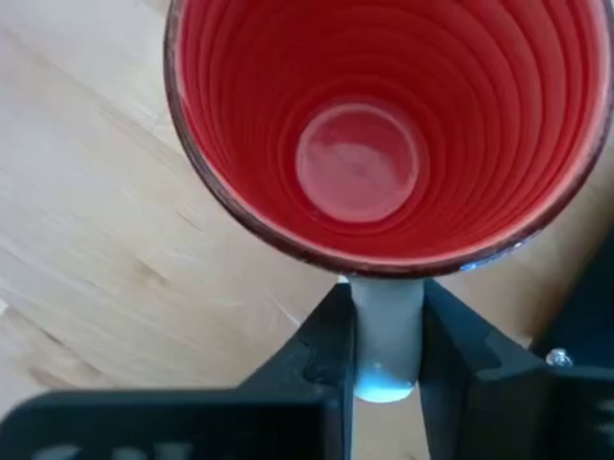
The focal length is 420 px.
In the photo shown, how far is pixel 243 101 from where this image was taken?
104 millimetres

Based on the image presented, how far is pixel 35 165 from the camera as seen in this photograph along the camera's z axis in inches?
7.45

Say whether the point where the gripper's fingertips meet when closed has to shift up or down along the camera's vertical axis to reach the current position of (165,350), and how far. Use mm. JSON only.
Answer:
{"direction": "down", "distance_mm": 32}

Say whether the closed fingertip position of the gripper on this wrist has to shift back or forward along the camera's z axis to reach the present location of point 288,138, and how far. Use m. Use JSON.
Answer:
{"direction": "forward", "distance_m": 0.026}

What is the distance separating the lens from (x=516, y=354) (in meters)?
0.064

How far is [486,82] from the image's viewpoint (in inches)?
4.08

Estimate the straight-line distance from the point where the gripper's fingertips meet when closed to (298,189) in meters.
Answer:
0.051

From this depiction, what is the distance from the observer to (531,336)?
169 mm

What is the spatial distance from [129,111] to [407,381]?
0.165 meters

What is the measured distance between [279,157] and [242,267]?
0.211 ft

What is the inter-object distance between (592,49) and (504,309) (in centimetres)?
12.1

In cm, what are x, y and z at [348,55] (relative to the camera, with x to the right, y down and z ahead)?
(1.2, -5.2, 12.2)

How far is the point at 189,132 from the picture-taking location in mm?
75

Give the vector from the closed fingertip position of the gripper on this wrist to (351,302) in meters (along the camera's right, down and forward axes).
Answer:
(-0.009, -0.003, -0.018)

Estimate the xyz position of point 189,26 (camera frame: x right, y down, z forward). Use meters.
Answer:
(-0.022, -0.039, 0.081)

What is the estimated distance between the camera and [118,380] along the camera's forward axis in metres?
0.178

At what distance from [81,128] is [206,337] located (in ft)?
0.352

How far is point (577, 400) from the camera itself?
0.035 m

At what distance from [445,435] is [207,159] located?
6.4 centimetres

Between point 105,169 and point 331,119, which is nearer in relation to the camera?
point 331,119

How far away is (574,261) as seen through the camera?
170mm

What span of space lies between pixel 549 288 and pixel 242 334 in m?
0.132

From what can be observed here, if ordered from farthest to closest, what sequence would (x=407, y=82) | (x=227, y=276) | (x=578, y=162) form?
(x=227, y=276), (x=407, y=82), (x=578, y=162)

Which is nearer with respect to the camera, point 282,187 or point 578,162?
point 578,162

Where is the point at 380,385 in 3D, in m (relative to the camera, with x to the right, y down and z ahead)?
(0.016, 0.034, 0.091)

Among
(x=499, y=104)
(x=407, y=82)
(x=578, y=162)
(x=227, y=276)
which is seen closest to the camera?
(x=578, y=162)
